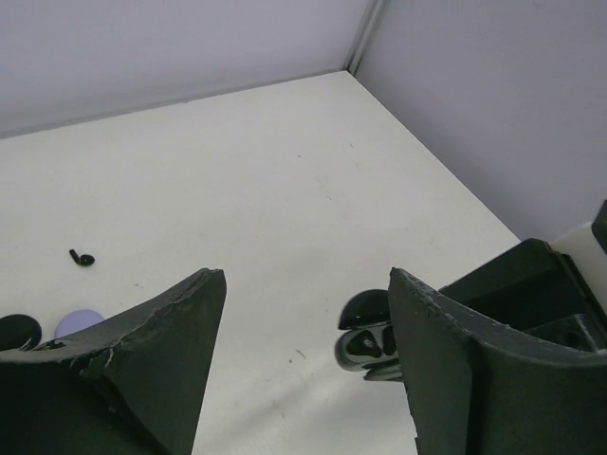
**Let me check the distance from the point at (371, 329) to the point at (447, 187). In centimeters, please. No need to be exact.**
58 centimeters

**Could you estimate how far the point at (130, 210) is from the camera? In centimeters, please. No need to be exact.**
50 centimeters

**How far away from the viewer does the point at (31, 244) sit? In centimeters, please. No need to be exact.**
44 centimeters

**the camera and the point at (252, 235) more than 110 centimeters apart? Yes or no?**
no

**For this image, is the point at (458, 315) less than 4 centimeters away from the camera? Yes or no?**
no

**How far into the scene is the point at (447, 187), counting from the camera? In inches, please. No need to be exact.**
28 inches

